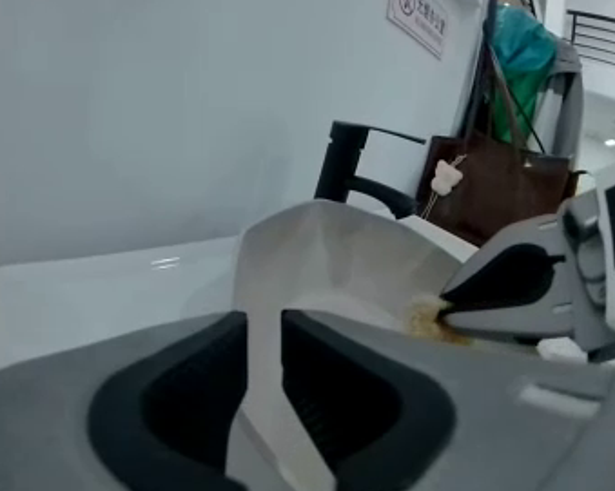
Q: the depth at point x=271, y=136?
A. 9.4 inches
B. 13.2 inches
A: B
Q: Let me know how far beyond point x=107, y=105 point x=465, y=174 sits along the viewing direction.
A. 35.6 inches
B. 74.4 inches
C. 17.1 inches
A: C
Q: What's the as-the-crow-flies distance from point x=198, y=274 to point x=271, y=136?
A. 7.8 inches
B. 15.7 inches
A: A
